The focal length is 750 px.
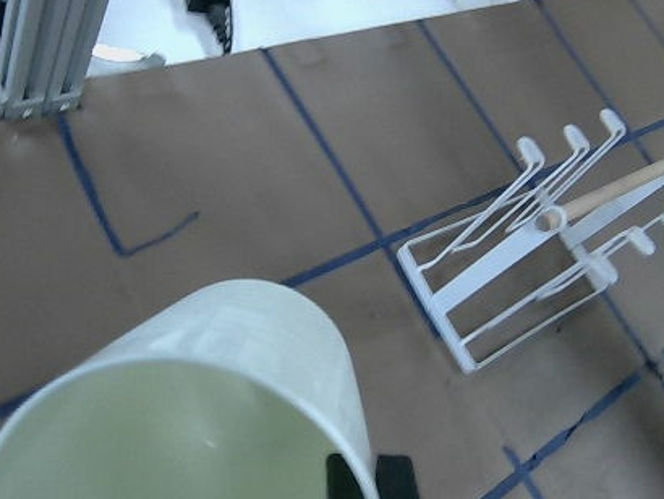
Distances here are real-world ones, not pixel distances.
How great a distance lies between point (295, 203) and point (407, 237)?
121 mm

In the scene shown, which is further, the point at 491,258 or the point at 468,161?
the point at 468,161

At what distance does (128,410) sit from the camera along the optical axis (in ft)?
0.643

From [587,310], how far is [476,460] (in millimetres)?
244

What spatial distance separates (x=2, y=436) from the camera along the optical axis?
15.2cm

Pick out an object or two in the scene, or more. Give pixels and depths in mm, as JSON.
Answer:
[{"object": "cup", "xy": [180, 456], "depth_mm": 206}]

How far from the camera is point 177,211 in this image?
633mm

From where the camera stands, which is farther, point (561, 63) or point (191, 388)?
point (561, 63)

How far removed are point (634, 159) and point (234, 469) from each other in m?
0.900

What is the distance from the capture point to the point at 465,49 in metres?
0.929

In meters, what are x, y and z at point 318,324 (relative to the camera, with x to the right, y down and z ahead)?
(-0.004, 0.020, 0.197)

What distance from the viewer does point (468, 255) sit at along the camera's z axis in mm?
768

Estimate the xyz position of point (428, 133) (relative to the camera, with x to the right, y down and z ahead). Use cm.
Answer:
(10.6, -12.8, 82.6)

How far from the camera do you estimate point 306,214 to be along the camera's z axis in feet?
2.287

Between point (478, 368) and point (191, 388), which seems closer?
point (191, 388)

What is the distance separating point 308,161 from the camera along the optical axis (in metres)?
0.727

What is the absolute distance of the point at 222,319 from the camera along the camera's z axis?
16.9 centimetres

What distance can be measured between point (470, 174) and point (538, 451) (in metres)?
0.300
